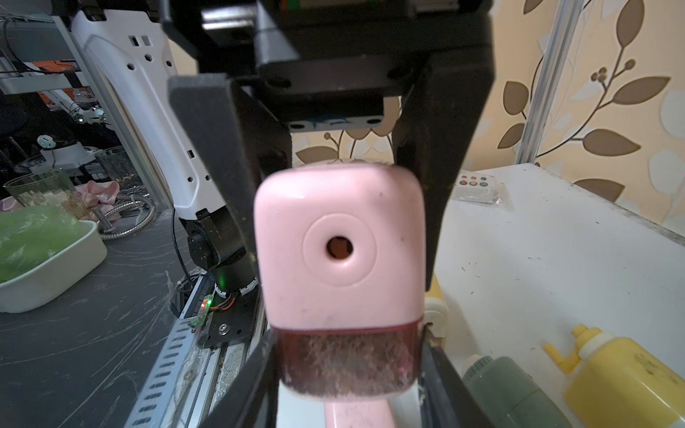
Operator: Where's the pink pencil sharpener located at (341, 226) relative to you, gripper frame, all three ways (millimetres)? Count right and down and forward as positive.
Robot: -3, -53, -3
